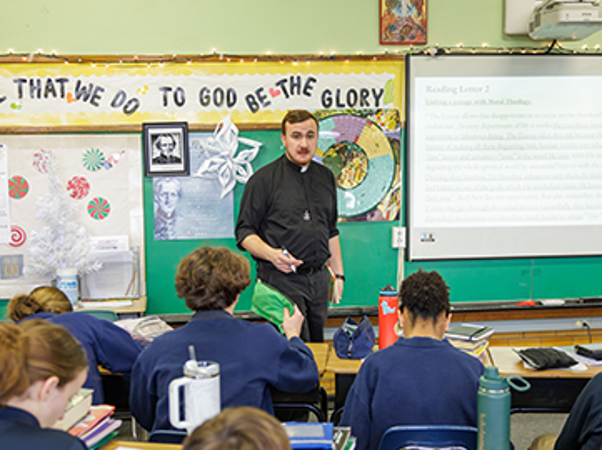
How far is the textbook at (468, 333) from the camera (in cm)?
284.6
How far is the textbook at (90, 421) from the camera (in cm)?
183.5
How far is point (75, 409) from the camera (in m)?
1.78
